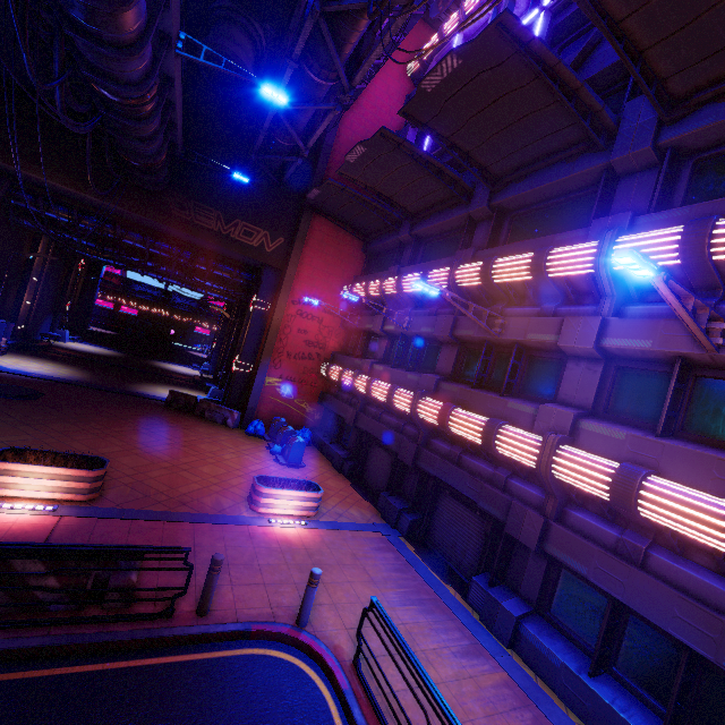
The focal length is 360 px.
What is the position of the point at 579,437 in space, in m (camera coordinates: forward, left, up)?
(7.97, -4.77, -1.66)

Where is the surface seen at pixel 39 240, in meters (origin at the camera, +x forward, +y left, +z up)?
(23.45, 20.92, 7.88)

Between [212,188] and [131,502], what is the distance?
16.6 meters

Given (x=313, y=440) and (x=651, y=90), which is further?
(x=313, y=440)

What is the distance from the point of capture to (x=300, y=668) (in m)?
6.29

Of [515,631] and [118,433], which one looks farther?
[118,433]

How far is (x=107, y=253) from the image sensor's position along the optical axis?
22.2m

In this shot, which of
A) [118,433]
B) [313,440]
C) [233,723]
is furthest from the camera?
[313,440]

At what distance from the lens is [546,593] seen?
8250mm

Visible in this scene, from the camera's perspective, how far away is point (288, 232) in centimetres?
2155

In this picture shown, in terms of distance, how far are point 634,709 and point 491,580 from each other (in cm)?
324

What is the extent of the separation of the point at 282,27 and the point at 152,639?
72.5 ft

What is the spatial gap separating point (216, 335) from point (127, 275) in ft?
74.6

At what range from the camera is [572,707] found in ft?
22.4

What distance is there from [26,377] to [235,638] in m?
18.6

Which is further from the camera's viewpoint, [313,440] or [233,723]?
[313,440]

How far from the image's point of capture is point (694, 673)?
5895mm

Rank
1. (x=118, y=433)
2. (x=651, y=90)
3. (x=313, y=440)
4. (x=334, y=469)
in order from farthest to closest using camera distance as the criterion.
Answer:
(x=313, y=440), (x=334, y=469), (x=118, y=433), (x=651, y=90)

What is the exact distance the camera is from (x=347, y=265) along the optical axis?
69.9ft

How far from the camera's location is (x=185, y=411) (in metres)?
19.9

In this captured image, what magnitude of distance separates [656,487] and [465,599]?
18.8 feet

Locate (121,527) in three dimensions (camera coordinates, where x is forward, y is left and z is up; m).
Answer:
(8.41, 5.59, -3.83)

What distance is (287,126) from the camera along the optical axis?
49.3 feet
